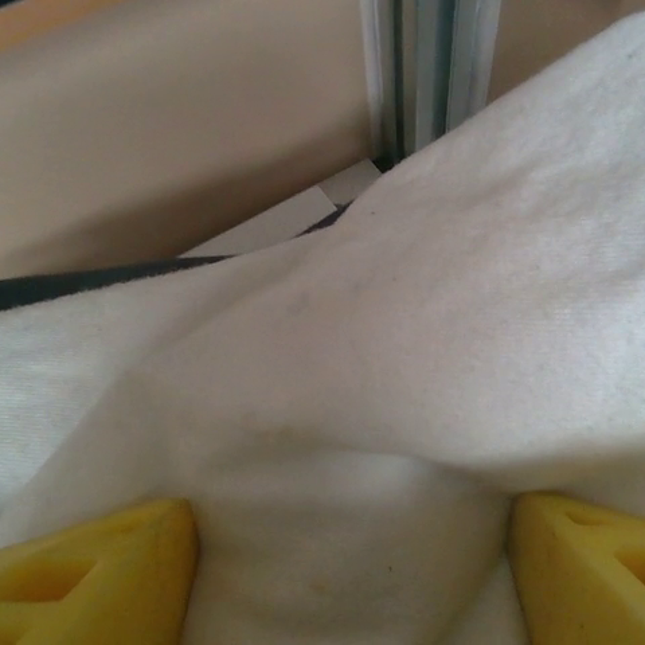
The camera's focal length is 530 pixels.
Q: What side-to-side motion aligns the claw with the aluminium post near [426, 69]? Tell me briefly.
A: From here, 3.5 cm to the right.
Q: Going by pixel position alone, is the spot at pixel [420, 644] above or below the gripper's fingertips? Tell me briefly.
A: The spot at pixel [420, 644] appears below the gripper's fingertips in the photo.
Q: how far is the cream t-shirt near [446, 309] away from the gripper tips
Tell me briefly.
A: About 4.1 cm.
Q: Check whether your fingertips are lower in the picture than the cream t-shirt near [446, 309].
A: Yes.
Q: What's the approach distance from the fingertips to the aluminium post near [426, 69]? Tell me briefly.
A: Roughly 18.5 cm ahead of the tips.
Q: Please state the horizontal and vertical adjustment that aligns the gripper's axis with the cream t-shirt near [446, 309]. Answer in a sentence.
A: It's 1.6 cm to the right and 3.5 cm up.
